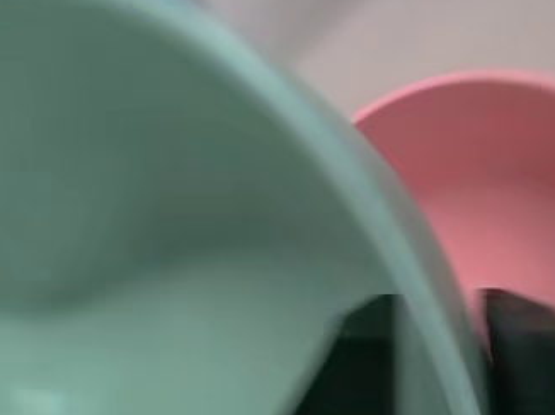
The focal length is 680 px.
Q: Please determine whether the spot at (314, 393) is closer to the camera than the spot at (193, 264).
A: Yes
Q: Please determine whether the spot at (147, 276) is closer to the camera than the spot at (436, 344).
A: No
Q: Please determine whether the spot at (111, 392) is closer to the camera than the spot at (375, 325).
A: No
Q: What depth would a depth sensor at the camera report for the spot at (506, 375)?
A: About 6.7 centimeters from the camera.
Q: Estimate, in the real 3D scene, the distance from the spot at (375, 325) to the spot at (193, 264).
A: Roughly 6.2 centimeters in a straight line.
